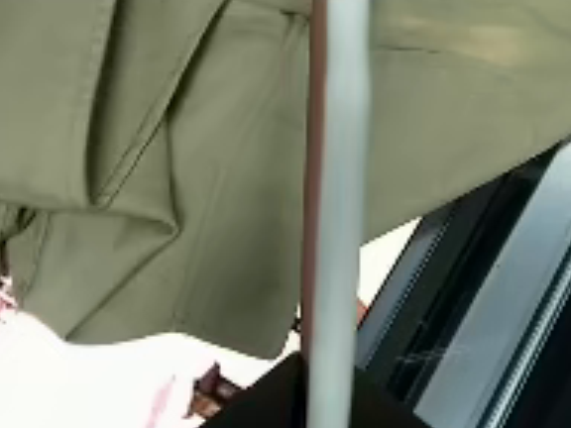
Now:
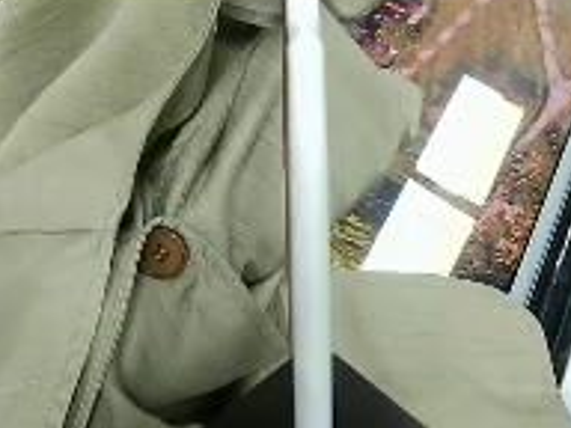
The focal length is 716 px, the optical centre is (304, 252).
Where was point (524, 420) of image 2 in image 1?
[570, 48]
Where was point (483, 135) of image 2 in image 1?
out of view
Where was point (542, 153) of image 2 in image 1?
out of view
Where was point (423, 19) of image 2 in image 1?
out of view
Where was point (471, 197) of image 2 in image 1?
out of view
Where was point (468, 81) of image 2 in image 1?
out of view
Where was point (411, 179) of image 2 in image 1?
out of view
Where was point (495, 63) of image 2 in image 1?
out of view
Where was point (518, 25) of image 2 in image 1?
out of view
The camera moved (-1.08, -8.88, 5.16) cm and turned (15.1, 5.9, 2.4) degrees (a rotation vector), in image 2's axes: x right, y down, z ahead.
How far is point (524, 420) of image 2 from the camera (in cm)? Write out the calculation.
In image 1: (570, 48)
Lens distortion: small
With the camera's turn undone = (570, 48) rotated by (-15.1, -5.9, -2.4) degrees = (476, 237)
Parallax in y = 237 − 420 = -183 px
Pixels from centre = 237 − 252 = -15 px
Depth = (focal length × move down − pixels from centre × move ahead) ÷ parallax = (716 × (-8.88) − (-15) × 5.16) ÷ (-183) = (-6358.08 − (-77.4)) ÷ (-183) = -6280.68 ÷ (-183) = 34.3 cm
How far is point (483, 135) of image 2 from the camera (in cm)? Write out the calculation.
In image 1: out of view, so can't triangulate
Depth ≈ 38.0 cm
